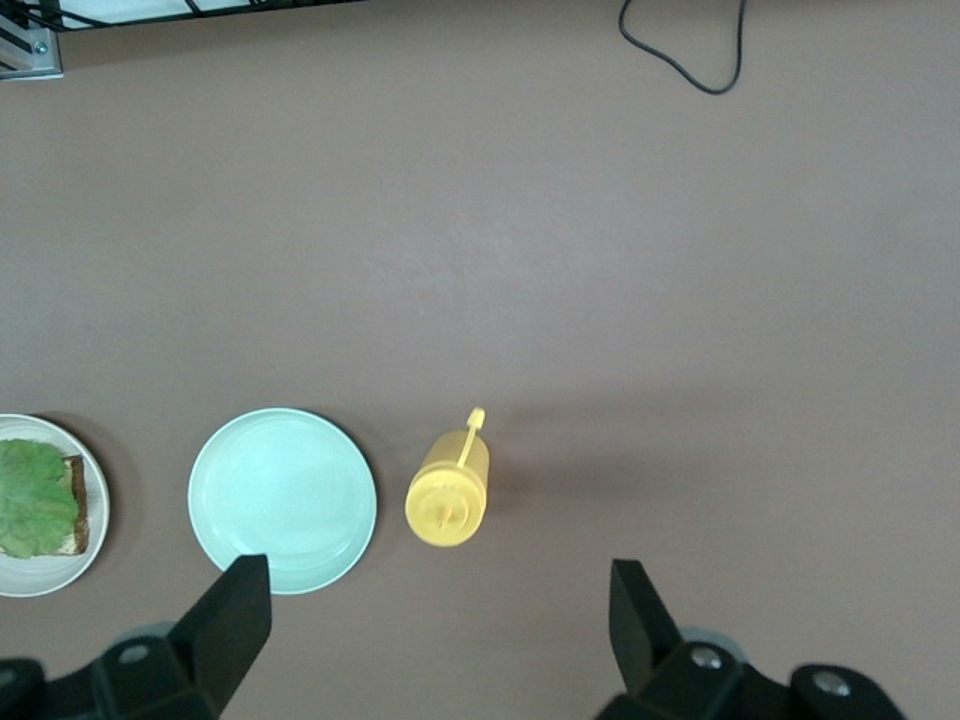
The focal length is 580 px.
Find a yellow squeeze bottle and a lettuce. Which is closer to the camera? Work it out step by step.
Yellow squeeze bottle: pixel (447, 488), depth ~ 44.5 cm
Lettuce: pixel (38, 503), depth ~ 61.3 cm
Compare the depths: 44.5 < 61.3
Answer: yellow squeeze bottle
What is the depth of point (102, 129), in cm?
60.1
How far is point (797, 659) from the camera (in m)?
0.619
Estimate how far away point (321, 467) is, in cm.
61.3
